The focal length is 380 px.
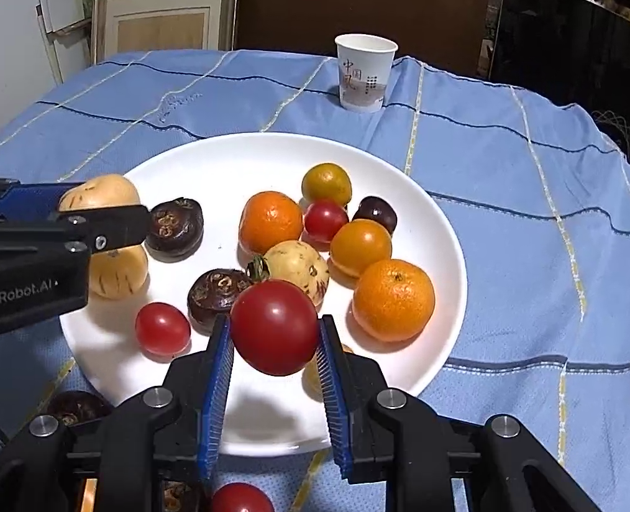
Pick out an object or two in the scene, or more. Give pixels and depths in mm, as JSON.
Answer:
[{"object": "red tomato", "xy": [274, 327], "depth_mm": 107}]

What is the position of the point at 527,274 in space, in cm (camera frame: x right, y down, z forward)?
(16.7, 1.7, 26.8)

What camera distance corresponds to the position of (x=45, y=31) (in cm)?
99.1

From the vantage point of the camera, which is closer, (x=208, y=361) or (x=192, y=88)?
(x=208, y=361)

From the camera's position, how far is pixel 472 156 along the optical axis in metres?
0.383

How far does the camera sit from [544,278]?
0.855 feet

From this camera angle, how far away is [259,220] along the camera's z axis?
9.13 inches

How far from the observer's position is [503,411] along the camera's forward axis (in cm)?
19.2

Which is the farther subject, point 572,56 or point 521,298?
point 572,56

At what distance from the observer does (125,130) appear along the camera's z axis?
0.383 meters

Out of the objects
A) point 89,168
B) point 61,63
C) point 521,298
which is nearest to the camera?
point 521,298

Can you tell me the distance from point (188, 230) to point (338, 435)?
20.0 centimetres

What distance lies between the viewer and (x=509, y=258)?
281 mm

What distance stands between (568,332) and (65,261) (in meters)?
0.281

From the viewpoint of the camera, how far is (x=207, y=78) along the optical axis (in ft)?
1.590

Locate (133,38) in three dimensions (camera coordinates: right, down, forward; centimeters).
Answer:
(-66.9, -81.9, 115.4)

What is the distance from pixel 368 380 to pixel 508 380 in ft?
0.550

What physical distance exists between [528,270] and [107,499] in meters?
0.303
